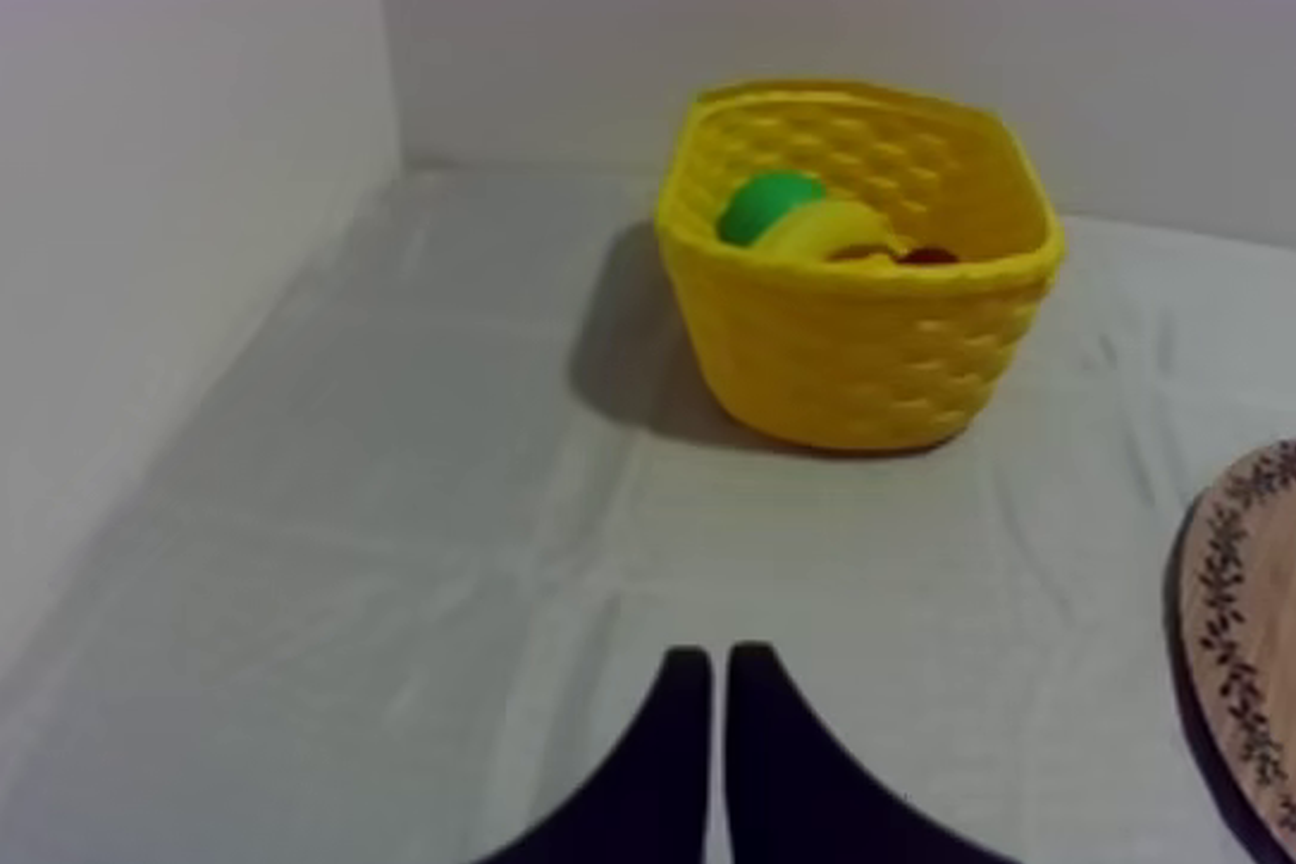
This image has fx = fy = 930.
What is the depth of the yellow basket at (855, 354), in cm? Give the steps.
Actual size ≈ 17.3 cm
Edge pixels: (656, 227), (1034, 306)
Apparent size = sqrt((1034 - 656)^2 + (306 - 227)^2) = 386 px
Distance = focal length * actual size / apparent size = 930 * 17.3 / 386 = 41.7 cm
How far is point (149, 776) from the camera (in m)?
0.306
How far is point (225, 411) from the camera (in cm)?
49.1
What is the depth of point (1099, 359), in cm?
49.9
